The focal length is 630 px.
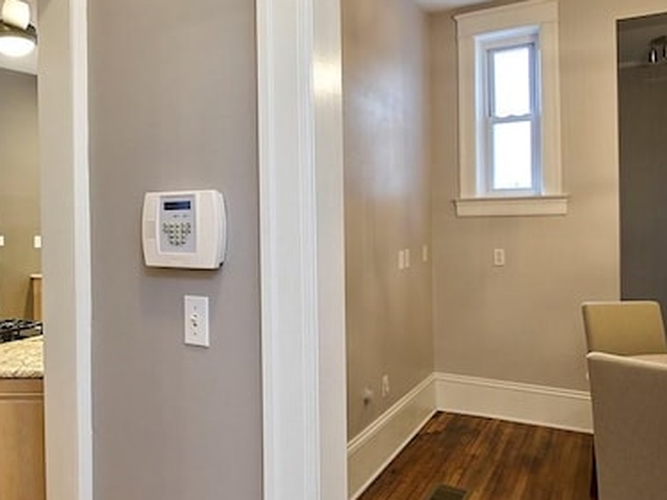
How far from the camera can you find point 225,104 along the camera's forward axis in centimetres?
137

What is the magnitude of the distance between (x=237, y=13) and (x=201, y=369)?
2.56 ft

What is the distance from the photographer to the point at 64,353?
5.04 ft

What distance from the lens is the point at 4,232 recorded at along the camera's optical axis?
5.48m

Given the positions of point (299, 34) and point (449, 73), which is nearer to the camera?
point (299, 34)

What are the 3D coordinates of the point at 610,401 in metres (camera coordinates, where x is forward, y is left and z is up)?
(1.98, -0.84, -0.47)

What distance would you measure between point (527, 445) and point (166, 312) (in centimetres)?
304

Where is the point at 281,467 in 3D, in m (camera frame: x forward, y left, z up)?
(1.27, 0.11, -0.45)

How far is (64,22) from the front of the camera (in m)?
1.53

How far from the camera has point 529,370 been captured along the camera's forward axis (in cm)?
428

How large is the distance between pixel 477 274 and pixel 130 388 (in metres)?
3.29

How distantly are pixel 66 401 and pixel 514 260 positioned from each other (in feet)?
11.0

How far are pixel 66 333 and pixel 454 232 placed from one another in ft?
10.9

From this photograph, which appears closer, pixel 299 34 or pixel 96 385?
pixel 299 34

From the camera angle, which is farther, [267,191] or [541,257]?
[541,257]

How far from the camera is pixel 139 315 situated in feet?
4.85

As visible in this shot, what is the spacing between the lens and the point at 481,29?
4333 millimetres

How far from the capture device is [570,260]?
4160 mm

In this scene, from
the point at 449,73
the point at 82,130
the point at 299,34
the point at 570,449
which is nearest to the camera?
the point at 299,34

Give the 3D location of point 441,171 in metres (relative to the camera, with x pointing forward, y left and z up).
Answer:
(4.51, -0.74, 0.54)

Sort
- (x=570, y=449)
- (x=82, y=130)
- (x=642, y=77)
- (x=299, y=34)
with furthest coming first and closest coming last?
(x=642, y=77)
(x=570, y=449)
(x=82, y=130)
(x=299, y=34)

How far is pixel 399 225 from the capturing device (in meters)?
3.87

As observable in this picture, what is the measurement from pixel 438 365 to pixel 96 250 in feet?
11.1
